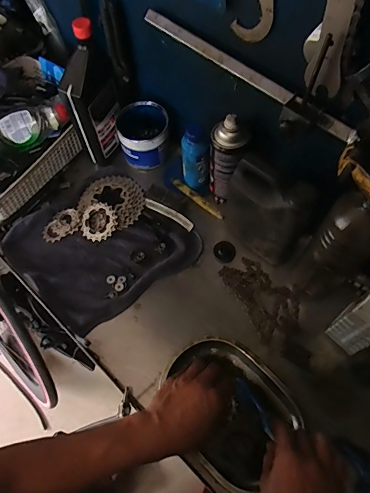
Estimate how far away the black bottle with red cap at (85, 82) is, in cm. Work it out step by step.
Edge pixels: (80, 17), (103, 164)
Actual span ≈ 27.4 cm
Span in pixels = sqrt((103 - 80)^2 + (164 - 17)^2) = 149 px
Focal length ≈ 370 px
Distance from the camera = focal length * actual span / span in pixels = 370 * 27.4 / 149 = 68.0 cm
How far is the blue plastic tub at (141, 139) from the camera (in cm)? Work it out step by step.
Edge pixels: (141, 100), (141, 170)
Actual span ≈ 14.0 cm
Span in pixels = 170 - 100 = 70 px
Distance from the camera = focal length * actual span / span in pixels = 370 * 14.0 / 70 = 74.0 cm
